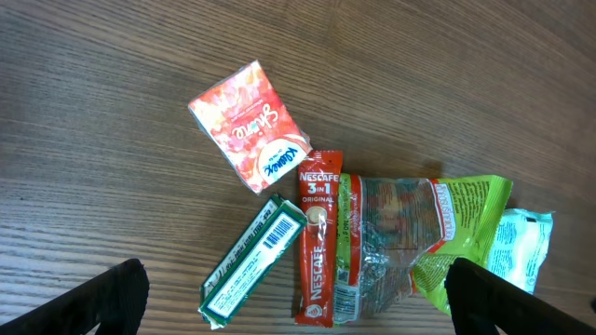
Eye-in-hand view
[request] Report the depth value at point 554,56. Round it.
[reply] about 12 in
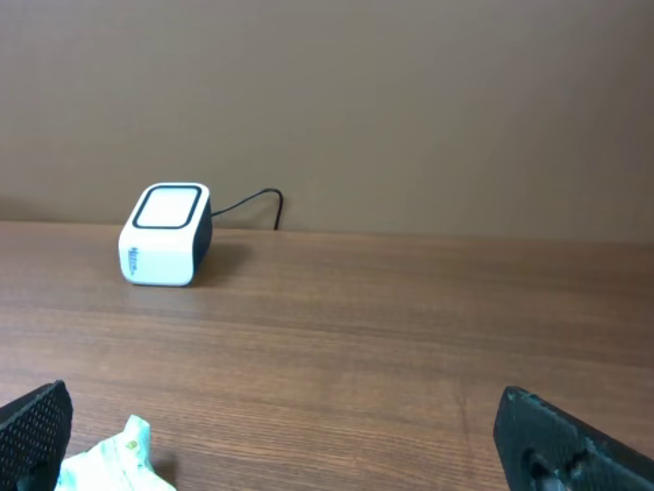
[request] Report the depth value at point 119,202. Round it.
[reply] about 26 in
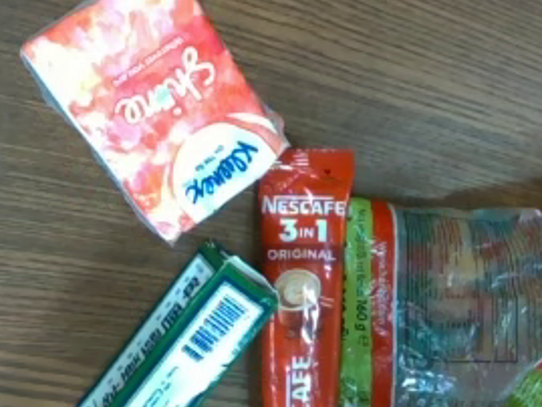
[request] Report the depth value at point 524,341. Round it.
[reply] about 10 in
